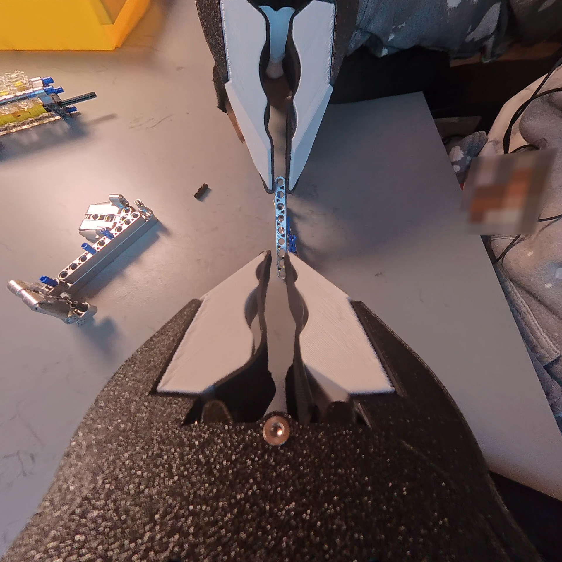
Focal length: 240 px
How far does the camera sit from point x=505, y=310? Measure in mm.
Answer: Its depth is about 171 millimeters.
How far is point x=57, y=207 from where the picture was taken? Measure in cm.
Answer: 20.8 centimeters from the camera.
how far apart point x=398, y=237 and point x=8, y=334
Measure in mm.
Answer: Approximately 301 millimeters.
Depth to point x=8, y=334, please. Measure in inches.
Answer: It's roughly 6.5 inches from the lens.
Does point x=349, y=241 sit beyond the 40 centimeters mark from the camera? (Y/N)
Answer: N
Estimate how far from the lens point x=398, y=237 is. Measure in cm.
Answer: It's 19.6 centimeters away.
